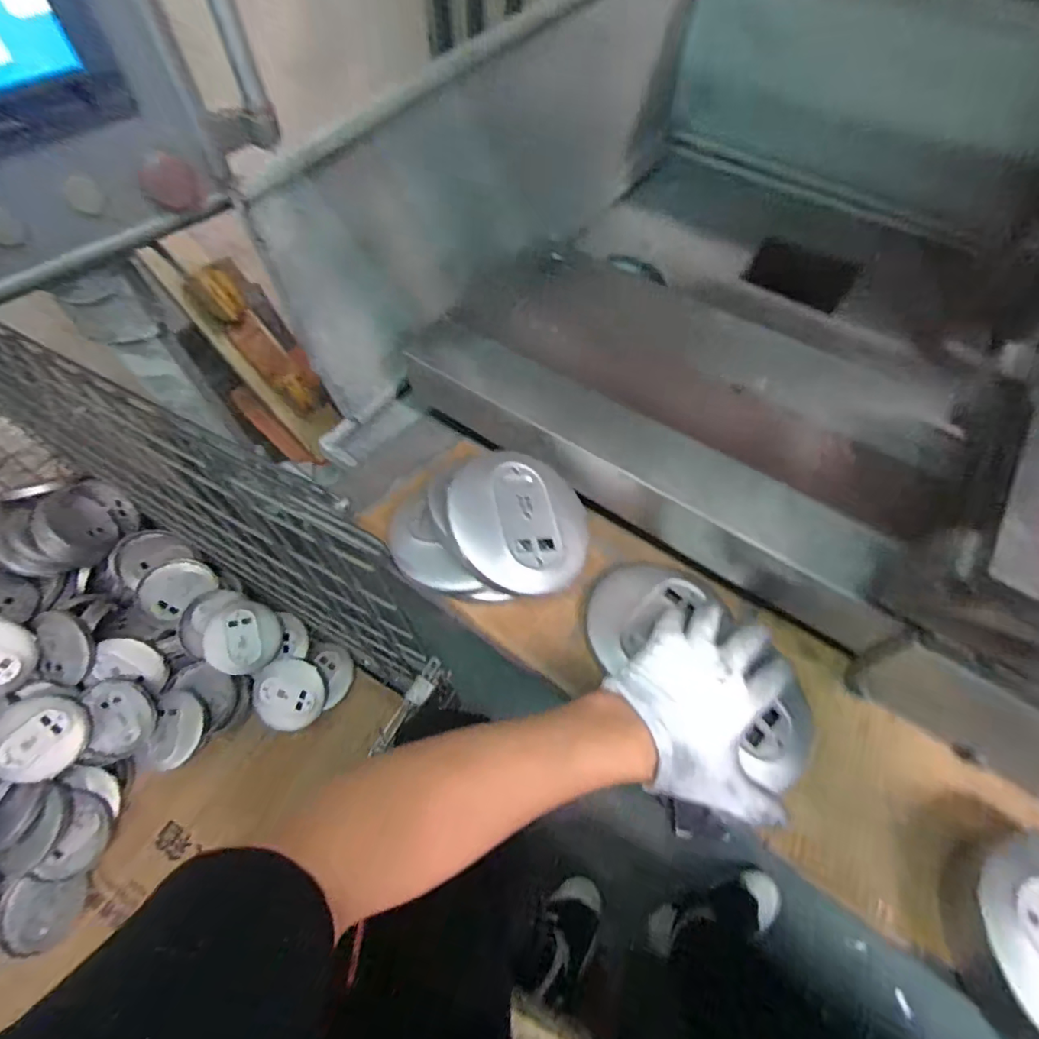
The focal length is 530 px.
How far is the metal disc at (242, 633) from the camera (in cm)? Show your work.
Edge pixels: (202, 638), (283, 638)
Physical size ≈ 15.4 cm
Size in the image = 283 - 202 = 81 px
Distance = focal length · physical size / size in the image = 530 · 15.4 / 81 = 100.8 cm
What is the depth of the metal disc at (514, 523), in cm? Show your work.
Edge pixels: (442, 522), (586, 522)
Physical size ≈ 12.5 cm
Size in the image = 586 - 442 = 144 px
Distance = focal length · physical size / size in the image = 530 · 12.5 / 144 = 46.0 cm
